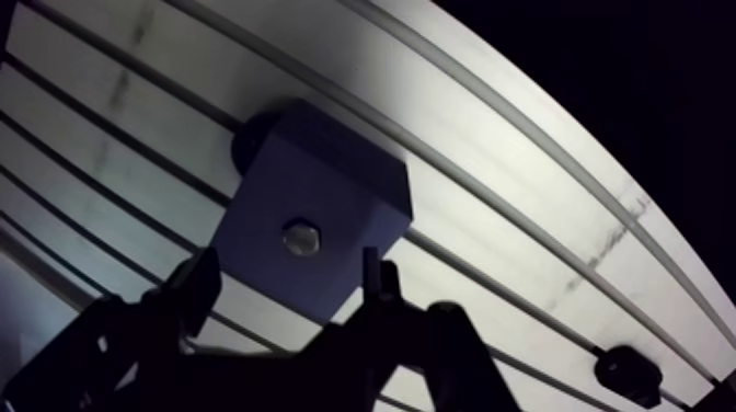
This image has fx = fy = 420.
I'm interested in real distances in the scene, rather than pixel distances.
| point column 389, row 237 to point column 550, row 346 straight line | 21.4 cm |
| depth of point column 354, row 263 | 20.0 cm |
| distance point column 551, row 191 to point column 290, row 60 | 18.1 cm |
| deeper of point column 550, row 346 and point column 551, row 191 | Point column 550, row 346 |
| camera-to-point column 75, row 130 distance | 24.7 cm |
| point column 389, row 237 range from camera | 19.2 cm |
